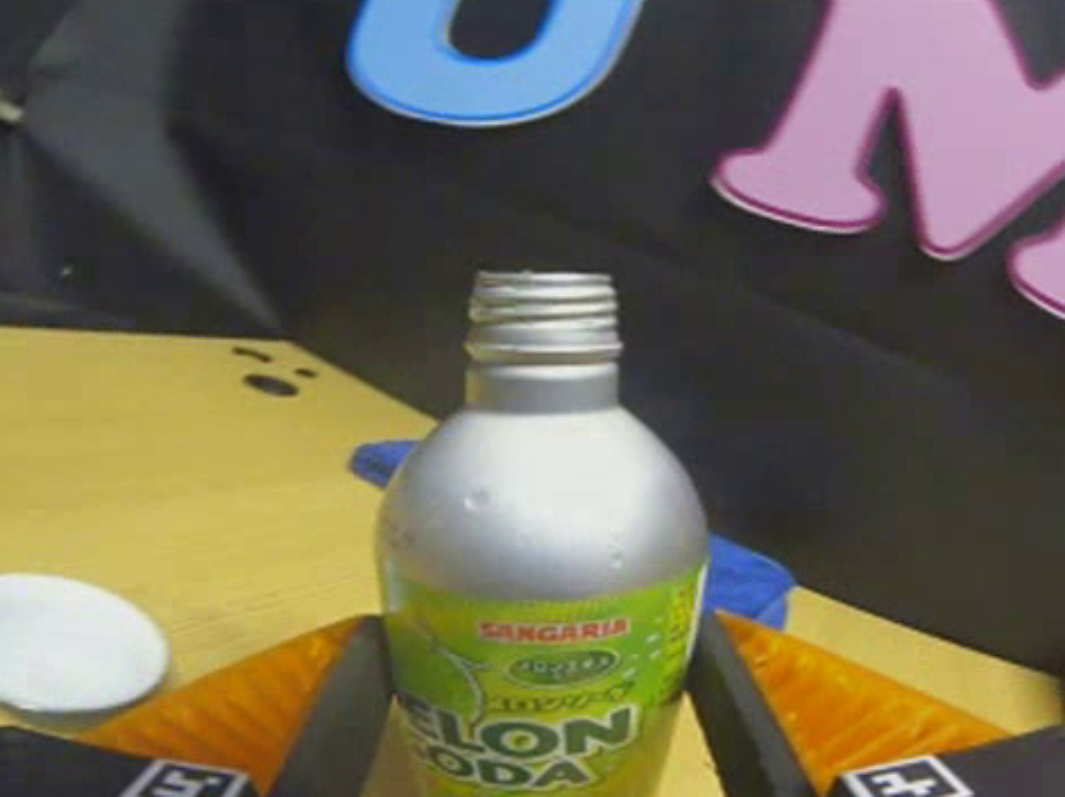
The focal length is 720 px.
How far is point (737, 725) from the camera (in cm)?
10.2
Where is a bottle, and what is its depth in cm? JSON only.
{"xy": [538, 596], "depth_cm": 10.4}
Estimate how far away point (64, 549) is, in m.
0.238
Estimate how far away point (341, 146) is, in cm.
58.3
